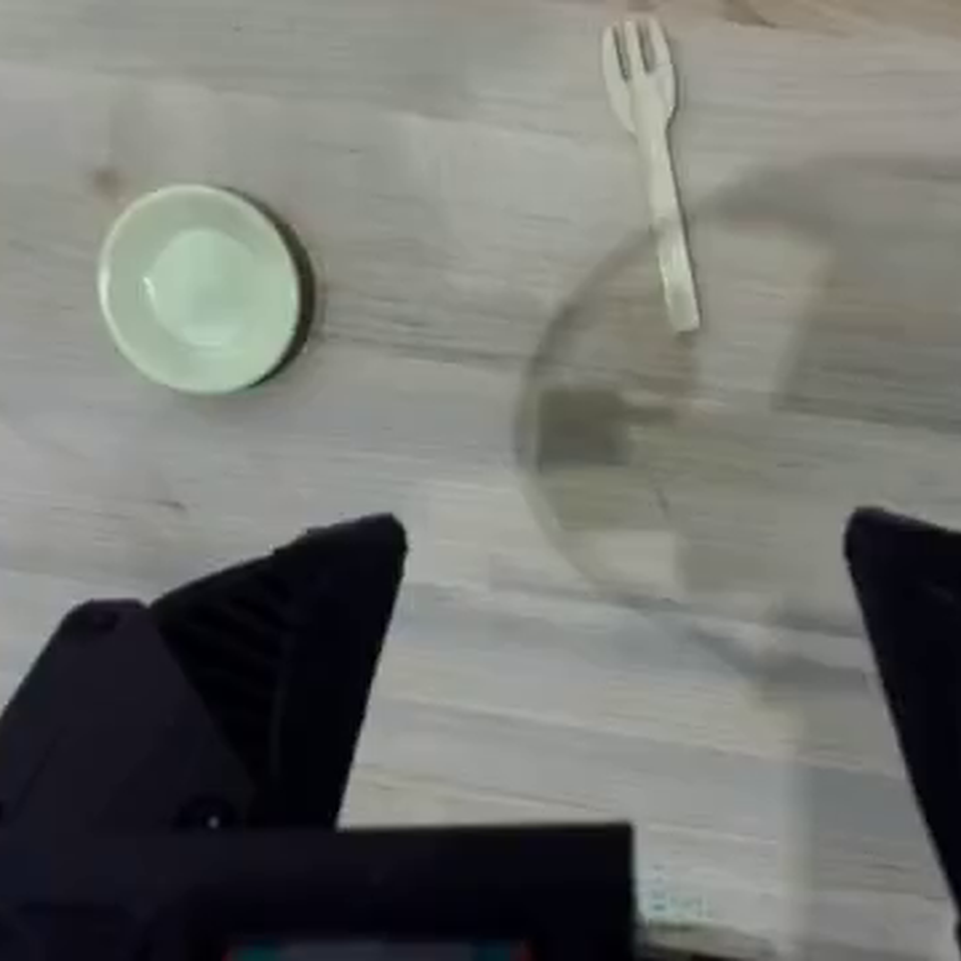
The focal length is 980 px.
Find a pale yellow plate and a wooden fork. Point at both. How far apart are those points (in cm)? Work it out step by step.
Pale yellow plate: at (198, 292), depth ≈ 38.3 cm
Wooden fork: at (639, 68), depth ≈ 35.4 cm
Difference in the image plane ≈ 18.8 cm
Depth difference = 38.3 − 35.4 = 2.9 cm
Distance = √(difference in the image plane² + depth difference²) = √(18.8² + 2.9²) = 19.0 cm
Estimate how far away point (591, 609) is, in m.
0.40
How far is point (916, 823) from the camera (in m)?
0.41
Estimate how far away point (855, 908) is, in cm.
42.2
